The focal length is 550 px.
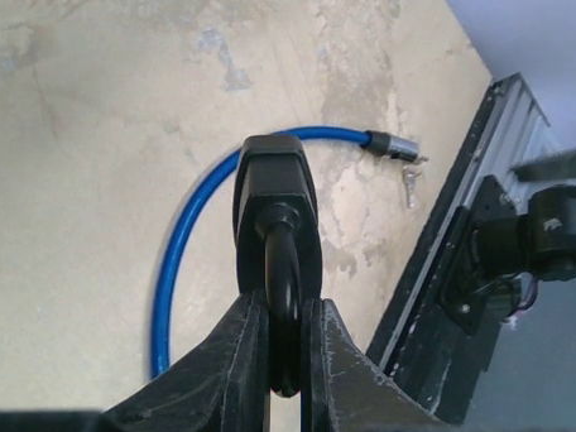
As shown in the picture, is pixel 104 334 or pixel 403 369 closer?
pixel 104 334

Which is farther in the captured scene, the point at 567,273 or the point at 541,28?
the point at 541,28

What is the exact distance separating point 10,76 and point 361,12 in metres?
0.361

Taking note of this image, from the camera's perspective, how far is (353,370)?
3.50 inches

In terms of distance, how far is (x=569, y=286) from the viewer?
74.4 cm

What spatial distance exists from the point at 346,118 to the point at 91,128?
248 mm

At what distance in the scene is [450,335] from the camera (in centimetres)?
55.8

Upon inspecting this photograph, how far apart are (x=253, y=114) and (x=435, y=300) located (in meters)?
0.269

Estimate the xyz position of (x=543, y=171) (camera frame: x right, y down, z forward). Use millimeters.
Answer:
(94, -16, 195)

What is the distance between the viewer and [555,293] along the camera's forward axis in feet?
2.337

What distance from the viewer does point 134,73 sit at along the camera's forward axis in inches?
15.51

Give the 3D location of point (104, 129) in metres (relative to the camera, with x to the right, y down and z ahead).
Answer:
(-0.123, -0.058, 0.373)

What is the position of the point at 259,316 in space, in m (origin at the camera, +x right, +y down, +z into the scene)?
(-0.006, 0.022, 0.119)

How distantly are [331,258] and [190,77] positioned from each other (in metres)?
0.193

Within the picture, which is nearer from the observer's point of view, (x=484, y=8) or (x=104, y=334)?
(x=104, y=334)

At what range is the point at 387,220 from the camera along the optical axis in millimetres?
538

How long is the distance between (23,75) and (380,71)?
1.162 feet

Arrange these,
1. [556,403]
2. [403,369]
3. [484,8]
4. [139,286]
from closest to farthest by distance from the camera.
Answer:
[139,286] < [403,369] < [556,403] < [484,8]

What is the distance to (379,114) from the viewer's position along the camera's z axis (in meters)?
0.560

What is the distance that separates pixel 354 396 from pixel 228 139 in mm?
373

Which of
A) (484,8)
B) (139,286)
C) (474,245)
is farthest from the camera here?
(484,8)

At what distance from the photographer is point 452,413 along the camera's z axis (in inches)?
21.11

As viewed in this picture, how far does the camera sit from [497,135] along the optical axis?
695 mm
